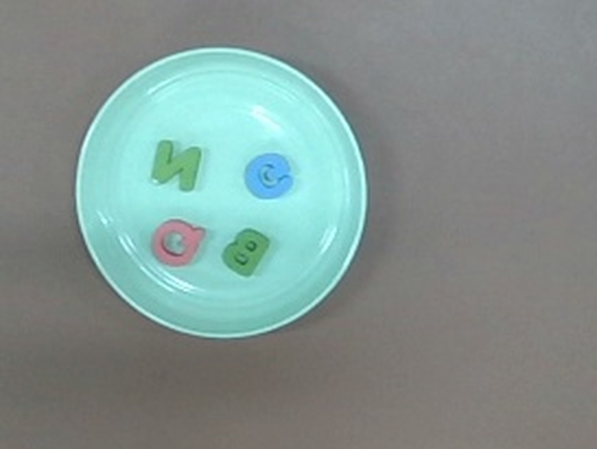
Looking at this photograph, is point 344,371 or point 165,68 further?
point 344,371

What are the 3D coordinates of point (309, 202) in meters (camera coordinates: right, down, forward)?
(0.008, -0.015, 0.596)

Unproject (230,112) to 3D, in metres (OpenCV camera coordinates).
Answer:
(-0.047, -0.077, 0.591)

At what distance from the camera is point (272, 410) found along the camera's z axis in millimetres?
624

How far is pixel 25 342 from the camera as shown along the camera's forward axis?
0.629 metres

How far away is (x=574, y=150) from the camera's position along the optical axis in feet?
1.912

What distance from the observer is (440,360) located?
61.0 cm

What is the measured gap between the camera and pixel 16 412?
2.093ft

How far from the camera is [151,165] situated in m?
0.599

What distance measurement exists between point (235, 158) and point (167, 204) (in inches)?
2.30

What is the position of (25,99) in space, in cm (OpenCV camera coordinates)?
(-19.3, -8.8, 60.3)

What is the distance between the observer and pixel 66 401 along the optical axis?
0.634m

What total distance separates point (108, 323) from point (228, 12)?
239 mm

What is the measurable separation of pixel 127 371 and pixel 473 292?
0.850 feet

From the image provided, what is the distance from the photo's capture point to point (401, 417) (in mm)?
619

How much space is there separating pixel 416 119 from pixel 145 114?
0.188 metres

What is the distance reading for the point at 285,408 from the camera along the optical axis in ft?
2.046

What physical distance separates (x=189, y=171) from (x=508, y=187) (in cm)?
22.4

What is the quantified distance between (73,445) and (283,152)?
273 mm

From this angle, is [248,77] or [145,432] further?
[145,432]
